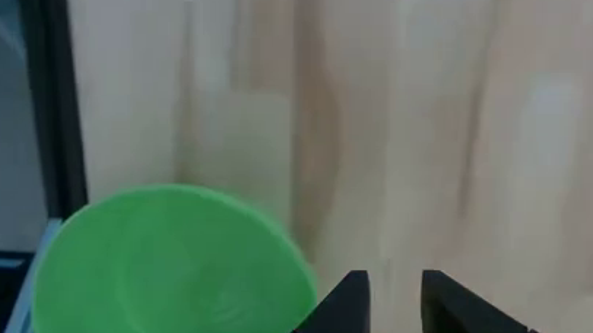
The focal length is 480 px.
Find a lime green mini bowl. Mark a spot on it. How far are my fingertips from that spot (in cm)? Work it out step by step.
Where the fingertips would meet: pixel (407, 296), depth ≈ 10.9 cm
Lime green mini bowl: pixel (174, 297), depth ≈ 23.2 cm
Forward = object depth - fingertip depth = 23.2 - 10.9 = 12.3 cm
Right of the fingertips ≈ -10.2 cm
Down from the fingertips ≈ 2.2 cm
Straight-line distance = √(forward² + right² + down²) = √(12.3² + (-10.2)² + 2.2²) = 16.1 cm
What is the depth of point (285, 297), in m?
0.214
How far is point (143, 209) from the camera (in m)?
0.194
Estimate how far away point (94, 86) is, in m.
0.211
